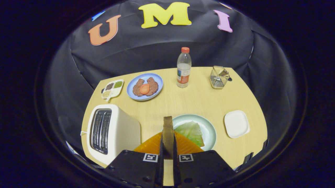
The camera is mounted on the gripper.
Estimate the true distance between the spot at (139, 57) and the blue plate @ (157, 81).
A: 158 mm
B: 309 mm
C: 41 mm
D: 81 mm
B

Estimate the true distance between the spot at (198, 135) and the white toaster @ (118, 133).
A: 1208 mm
B: 549 mm
C: 250 mm
C

Estimate the true distance between the divided seasoning dish @ (112, 88) and the small white square tray @ (236, 123).
A: 709 mm
B: 1121 mm
A

Estimate the true distance between the spot at (208, 117) and the spot at (217, 101).
A: 35 mm
B: 20 mm
C: 115 mm
D: 64 mm
C

Estimate the true distance between the pale green plate @ (209, 128) and the spot at (142, 106).
A: 606 mm
B: 315 mm
B

Estimate the true distance between the spot at (216, 115) and the spot at (215, 66).
A: 305 mm
B: 1318 mm
C: 634 mm
D: 2739 mm
A

Can you tell me which is farther away, the blue plate @ (157, 81) or the small white square tray @ (236, 123)?
A: the small white square tray
B: the blue plate
B

What's the distance from my viewpoint to the white toaster @ (118, 133)?
A: 96 mm
B: 145 mm
C: 42 mm
D: 63 mm
B

